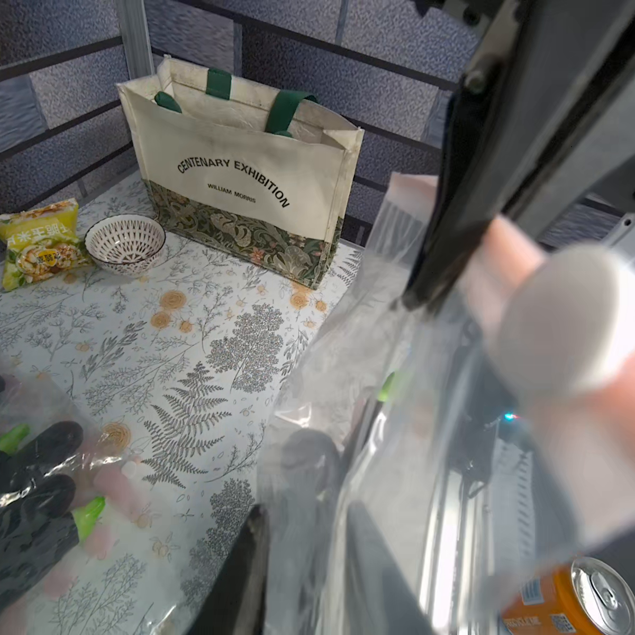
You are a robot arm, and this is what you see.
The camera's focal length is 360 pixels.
Query: Give the along-axis distance from the fingertip plane to the label located at (532, 593).
Result: 12.2 centimeters
Query: Shift needed to aim at the label located at (532, 593), excluding any forward motion?
Result: Right 21.1 centimeters, down 27.5 centimeters
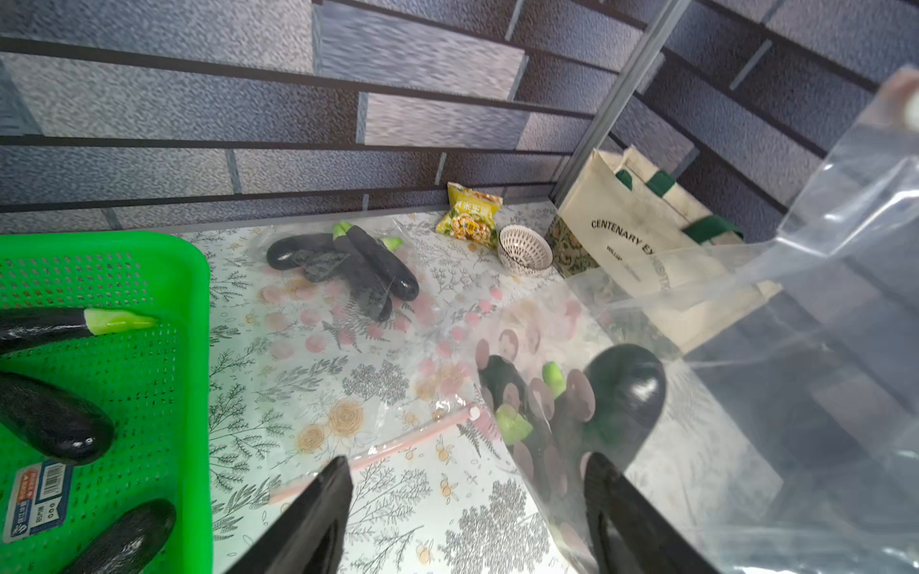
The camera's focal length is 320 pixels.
Query: Give the along-axis distance from the fingertip plane to the eggplant located at (129, 545).
Result: 7.5 centimeters
Query: Shift needed to aim at the eggplant located at (129, 545), excluding any forward motion?
Result: Left 25.8 centimeters, down 19.1 centimeters
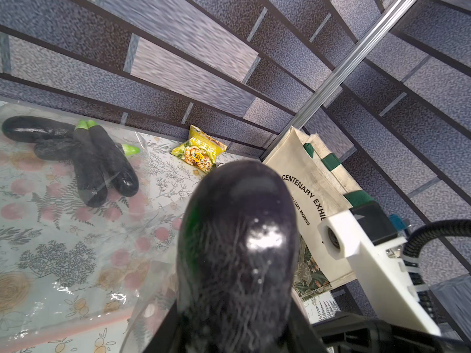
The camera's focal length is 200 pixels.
Query: Give the along-axis distance from the fingertip plane to the eggplant located at (23, 128).
Result: 25.7 centimeters
Query: Shift needed to aim at the eggplant located at (23, 128), excluding any forward motion?
Result: Left 33.7 centimeters, up 0.7 centimeters
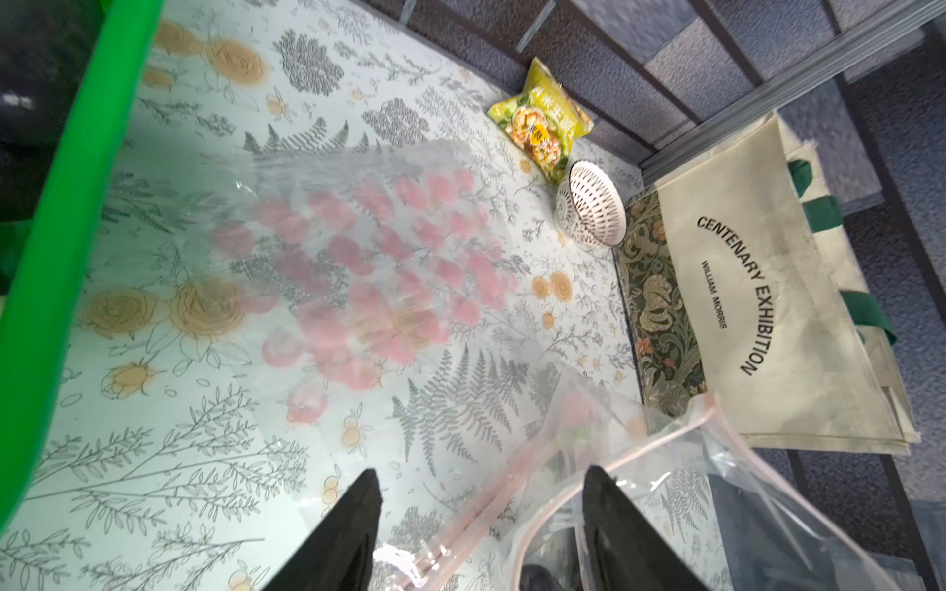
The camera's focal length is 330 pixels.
Query: Give the along-axis distance from the fingertip plane to the snack packet.
Result: 41.4 centimeters
Query: Shift needed to aim at the snack packet, excluding any forward motion?
Result: Right 8.0 centimeters, up 8.4 centimeters
